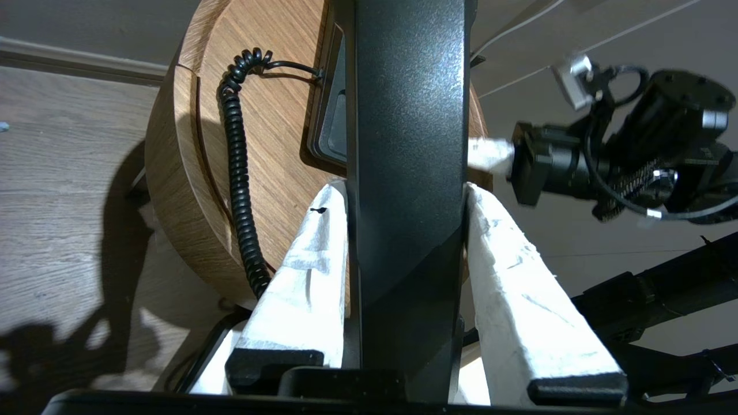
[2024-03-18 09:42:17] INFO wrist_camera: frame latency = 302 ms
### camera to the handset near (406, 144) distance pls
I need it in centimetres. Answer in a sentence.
The handset near (406, 144) is at a depth of 9.1 centimetres.

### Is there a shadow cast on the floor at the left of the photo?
Yes, a dark shadow is cast on the floor at the left.

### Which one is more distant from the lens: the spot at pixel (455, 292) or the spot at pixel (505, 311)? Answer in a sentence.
Of the two, the spot at pixel (455, 292) and the spot at pixel (505, 311), the farther is the spot at pixel (455, 292).

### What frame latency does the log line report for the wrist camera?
The log line reports a frame latency of 302 ms.

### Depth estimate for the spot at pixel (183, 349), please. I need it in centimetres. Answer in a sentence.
The spot at pixel (183, 349) lies at roughly 80.2 centimetres from the camera.

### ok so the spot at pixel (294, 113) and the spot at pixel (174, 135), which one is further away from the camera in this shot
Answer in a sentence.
Out of the spot at pixel (294, 113) and the spot at pixel (174, 135), the one further from the camera is the spot at pixel (294, 113).

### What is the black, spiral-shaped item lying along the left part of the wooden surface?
A coiled cord.

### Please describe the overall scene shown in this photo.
Two gripper fingers wrapped in white material are positioned on either side of a long, dark object above a round, wood-grain table. A coiled black cord lies on the table, and a second robotic arm with exposed cables extends in from the right. Pale wood-look flooring with a dark shadow is visible on the left.

